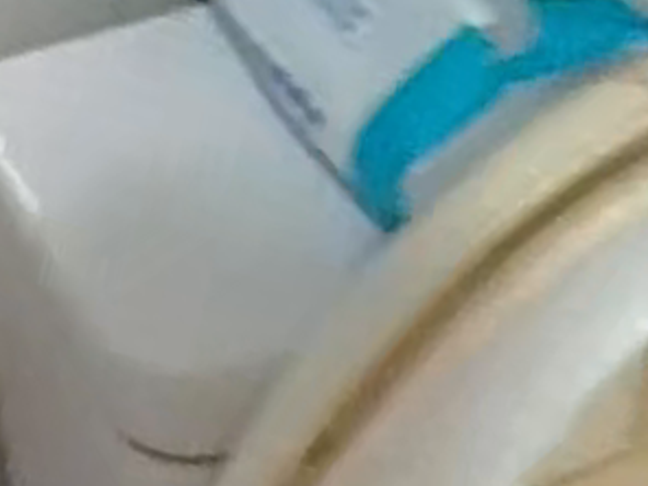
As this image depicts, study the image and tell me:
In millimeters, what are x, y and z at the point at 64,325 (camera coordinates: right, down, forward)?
(-79, 25, 520)

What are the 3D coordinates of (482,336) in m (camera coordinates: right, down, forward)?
(0.039, 0.023, 0.409)

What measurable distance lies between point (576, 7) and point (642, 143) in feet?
0.307

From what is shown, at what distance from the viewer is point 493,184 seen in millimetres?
410

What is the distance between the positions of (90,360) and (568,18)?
17.8 centimetres

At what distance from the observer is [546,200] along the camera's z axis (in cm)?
39.6

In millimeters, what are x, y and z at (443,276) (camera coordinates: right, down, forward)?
(29, 8, 408)

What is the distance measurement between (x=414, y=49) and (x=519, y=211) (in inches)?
3.75

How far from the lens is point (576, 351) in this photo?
1.438 feet

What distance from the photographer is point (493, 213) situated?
1.326 ft

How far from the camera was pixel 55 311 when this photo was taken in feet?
1.703

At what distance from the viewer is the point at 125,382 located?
516 millimetres

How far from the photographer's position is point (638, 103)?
1.314ft

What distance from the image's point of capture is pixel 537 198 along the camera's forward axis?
39.7 centimetres

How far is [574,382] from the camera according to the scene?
443mm
